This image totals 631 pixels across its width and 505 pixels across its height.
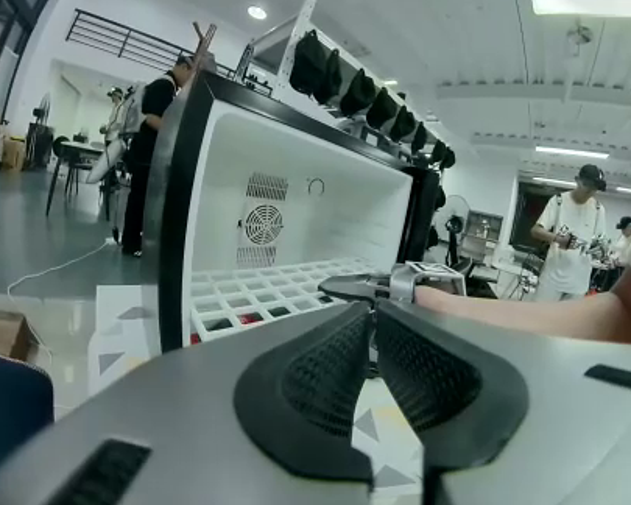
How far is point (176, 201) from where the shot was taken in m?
0.199

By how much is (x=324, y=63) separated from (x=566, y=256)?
6.182 feet

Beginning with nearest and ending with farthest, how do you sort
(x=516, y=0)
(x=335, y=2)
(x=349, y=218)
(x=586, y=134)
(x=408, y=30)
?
1. (x=349, y=218)
2. (x=516, y=0)
3. (x=335, y=2)
4. (x=408, y=30)
5. (x=586, y=134)

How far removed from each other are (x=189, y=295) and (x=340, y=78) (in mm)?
1061

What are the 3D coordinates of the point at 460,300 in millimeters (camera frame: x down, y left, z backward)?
(61, -158, -237)

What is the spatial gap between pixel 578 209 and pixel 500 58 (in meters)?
1.857

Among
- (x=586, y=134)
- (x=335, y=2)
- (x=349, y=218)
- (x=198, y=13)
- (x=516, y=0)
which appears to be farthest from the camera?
(x=198, y=13)

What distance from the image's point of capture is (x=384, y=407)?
1.462ft

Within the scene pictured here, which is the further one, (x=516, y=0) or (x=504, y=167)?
(x=504, y=167)

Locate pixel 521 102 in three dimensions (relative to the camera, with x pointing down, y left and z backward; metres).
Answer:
(-1.889, -2.678, -1.917)

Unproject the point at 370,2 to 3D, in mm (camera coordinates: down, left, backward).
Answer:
(-2205, -367, -1323)

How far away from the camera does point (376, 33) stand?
5.442 feet

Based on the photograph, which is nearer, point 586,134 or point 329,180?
point 329,180

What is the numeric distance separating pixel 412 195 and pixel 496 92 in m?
3.137

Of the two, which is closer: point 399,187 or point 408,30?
point 399,187

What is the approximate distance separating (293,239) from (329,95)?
75.5 cm

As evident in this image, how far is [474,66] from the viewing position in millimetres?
1739

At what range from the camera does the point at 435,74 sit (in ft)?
7.177

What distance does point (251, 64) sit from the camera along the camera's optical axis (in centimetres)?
118.2

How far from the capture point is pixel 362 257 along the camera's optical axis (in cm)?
52.0

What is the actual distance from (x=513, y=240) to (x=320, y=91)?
4.991 meters

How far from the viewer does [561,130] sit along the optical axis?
2.099 meters

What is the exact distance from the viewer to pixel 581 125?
5.635 feet
